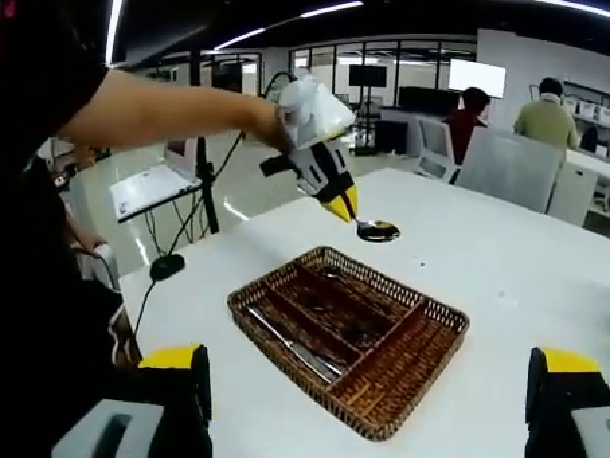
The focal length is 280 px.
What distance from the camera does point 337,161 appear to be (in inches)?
14.46

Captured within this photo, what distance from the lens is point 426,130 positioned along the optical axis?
2.096 m

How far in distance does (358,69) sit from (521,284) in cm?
436.9

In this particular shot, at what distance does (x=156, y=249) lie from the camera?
7.871 feet

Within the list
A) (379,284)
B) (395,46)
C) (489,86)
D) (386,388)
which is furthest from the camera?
(395,46)

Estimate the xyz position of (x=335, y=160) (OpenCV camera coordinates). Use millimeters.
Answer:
(38, -90, 365)

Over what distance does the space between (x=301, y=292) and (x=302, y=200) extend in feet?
1.553

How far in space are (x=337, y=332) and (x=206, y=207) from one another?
0.701m

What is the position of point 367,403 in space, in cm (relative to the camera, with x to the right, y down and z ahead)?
(7.4, 24.4, 33.3)

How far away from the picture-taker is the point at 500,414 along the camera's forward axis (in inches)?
10.53

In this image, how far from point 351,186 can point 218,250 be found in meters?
0.470

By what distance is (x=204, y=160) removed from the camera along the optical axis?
0.896 metres

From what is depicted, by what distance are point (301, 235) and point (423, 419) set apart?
1.809ft

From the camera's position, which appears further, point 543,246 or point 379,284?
point 543,246

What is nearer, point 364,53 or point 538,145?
point 538,145

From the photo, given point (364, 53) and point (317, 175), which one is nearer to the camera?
point (317, 175)

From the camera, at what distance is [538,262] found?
1.795ft

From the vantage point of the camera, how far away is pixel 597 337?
30.1cm

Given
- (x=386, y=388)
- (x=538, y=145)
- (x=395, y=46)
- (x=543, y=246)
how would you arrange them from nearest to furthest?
(x=386, y=388) < (x=543, y=246) < (x=538, y=145) < (x=395, y=46)

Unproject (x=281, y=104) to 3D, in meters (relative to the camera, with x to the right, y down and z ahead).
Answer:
(-0.029, -0.128, 0.274)

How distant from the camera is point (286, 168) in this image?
0.352 meters

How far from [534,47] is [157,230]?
6220mm

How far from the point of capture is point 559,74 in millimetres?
2730
